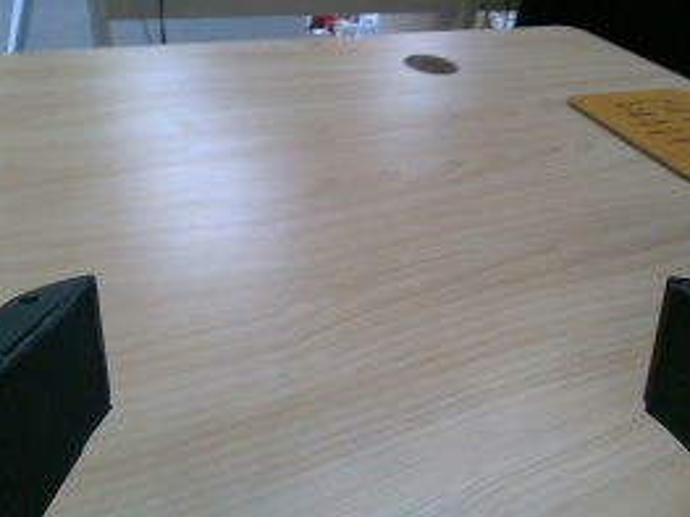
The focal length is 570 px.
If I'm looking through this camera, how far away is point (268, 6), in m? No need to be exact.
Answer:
About 1.63 m from the camera.
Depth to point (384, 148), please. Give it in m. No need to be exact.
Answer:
I'd estimate 0.38 m.
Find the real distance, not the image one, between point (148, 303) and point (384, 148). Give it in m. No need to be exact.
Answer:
Around 0.20 m, point to point.
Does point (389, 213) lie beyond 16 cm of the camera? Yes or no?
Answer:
yes
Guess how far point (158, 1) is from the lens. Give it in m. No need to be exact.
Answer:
Its depth is about 1.46 m.
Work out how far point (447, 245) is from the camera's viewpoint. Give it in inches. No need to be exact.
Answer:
Depth: 12 in.
